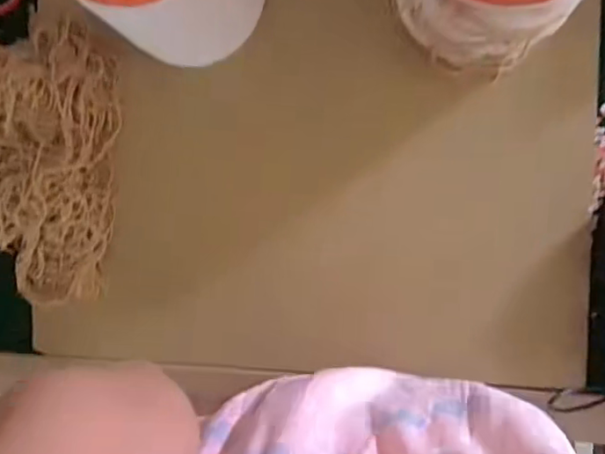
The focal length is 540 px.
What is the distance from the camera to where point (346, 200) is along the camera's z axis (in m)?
0.631

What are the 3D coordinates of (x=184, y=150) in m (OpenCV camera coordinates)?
(-0.135, -0.088, 0.616)

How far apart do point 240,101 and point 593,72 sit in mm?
360

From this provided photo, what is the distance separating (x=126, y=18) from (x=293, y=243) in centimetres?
29.8

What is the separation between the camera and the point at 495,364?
1.858 feet

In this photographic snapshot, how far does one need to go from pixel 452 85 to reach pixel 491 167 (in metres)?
0.093

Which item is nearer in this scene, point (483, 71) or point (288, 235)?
point (483, 71)

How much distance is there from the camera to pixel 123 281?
61.0 cm

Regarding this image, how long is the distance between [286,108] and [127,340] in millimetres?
321

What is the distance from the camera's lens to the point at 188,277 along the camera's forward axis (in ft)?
2.056

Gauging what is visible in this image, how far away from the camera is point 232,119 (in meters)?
0.622

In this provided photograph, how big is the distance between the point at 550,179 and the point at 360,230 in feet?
0.659

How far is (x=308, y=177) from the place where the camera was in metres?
0.635

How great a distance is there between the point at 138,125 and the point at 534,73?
0.411 meters

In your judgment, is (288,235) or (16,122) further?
(288,235)

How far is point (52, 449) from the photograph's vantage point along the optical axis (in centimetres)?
16.3

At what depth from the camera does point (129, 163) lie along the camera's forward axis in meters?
0.604

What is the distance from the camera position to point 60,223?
22.48 inches

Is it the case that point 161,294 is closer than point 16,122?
No

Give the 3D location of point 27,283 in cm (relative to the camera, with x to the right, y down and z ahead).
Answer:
(-31.7, 6.5, 61.2)

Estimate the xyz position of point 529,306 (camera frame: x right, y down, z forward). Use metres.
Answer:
(0.232, 0.082, 0.566)
